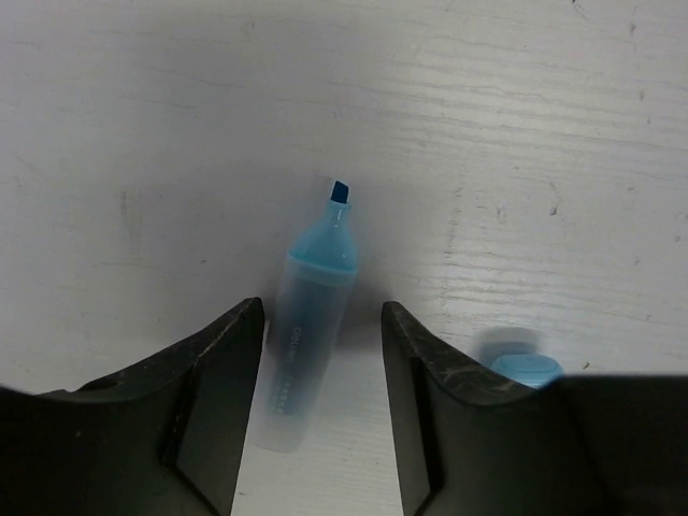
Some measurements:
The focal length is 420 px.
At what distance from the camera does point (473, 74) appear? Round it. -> 12 centimeters
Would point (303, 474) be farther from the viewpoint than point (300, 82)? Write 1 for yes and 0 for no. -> 1
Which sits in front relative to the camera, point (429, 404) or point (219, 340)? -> point (429, 404)
